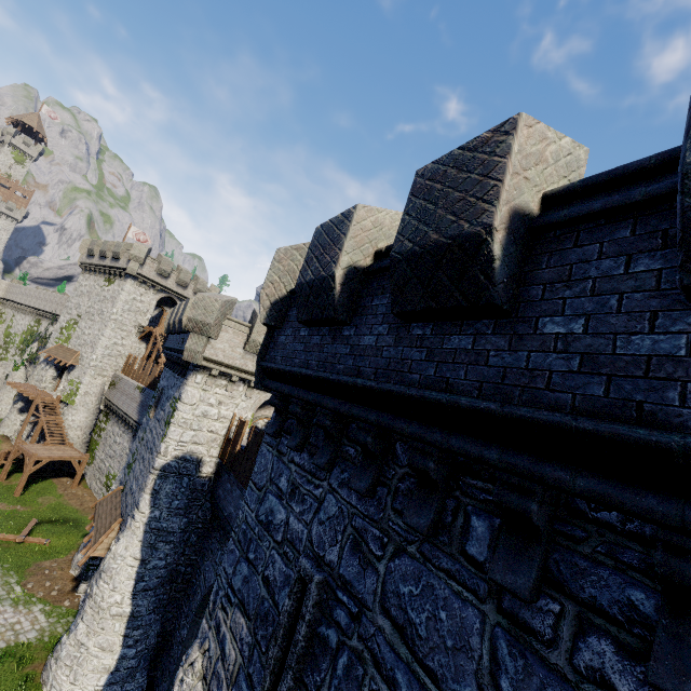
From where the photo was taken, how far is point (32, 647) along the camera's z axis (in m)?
15.3

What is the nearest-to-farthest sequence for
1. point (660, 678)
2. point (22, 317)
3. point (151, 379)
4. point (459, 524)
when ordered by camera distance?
1. point (660, 678)
2. point (459, 524)
3. point (151, 379)
4. point (22, 317)

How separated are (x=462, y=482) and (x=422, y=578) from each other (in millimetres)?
1020

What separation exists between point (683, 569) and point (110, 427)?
39942 millimetres

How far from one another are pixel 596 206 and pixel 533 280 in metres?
0.68

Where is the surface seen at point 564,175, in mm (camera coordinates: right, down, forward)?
(2209, -1718, 3490)

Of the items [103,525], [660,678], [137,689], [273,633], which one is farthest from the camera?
[103,525]

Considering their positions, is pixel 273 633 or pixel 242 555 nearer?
pixel 273 633

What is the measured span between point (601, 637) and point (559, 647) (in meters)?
0.31

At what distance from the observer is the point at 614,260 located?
8.30 feet

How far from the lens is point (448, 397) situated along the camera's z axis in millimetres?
3223

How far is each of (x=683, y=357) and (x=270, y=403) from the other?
6068mm

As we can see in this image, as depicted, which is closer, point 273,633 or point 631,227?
point 631,227

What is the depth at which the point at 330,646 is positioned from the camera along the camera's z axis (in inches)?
158

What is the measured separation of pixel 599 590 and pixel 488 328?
2.05 meters

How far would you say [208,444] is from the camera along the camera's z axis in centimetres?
1655

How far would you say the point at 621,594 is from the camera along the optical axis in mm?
2258

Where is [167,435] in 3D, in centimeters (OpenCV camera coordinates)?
(-809, 411, 1573)

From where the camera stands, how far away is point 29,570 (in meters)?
19.7

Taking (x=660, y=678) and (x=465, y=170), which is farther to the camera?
(x=465, y=170)

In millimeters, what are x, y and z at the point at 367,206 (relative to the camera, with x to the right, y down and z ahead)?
(341, -2138, 5324)

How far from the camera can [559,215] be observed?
2.92m

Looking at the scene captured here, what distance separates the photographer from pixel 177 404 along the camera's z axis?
16.1 meters
